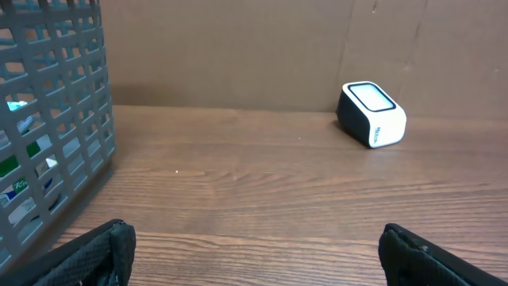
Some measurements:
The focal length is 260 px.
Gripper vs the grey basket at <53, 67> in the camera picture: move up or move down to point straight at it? up
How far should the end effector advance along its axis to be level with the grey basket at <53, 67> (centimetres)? 17.2
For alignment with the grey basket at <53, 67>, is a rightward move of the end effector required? No.
